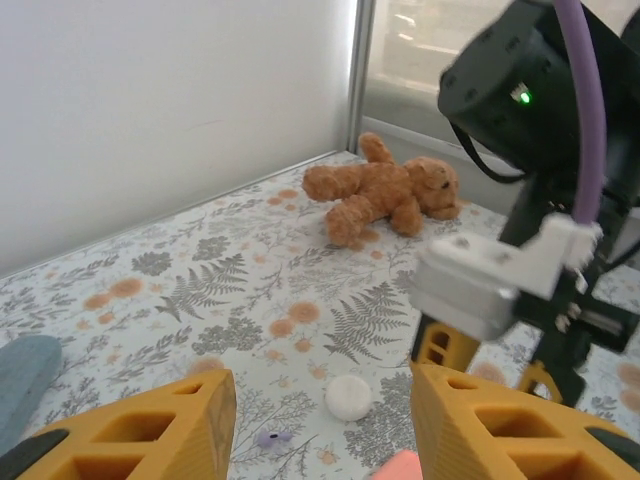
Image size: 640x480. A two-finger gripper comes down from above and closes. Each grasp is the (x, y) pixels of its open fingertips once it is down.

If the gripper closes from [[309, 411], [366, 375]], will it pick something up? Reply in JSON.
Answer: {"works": true}

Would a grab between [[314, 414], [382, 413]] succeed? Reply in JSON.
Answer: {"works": true}

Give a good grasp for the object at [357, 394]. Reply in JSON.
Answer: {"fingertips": [[315, 395], [379, 409]]}

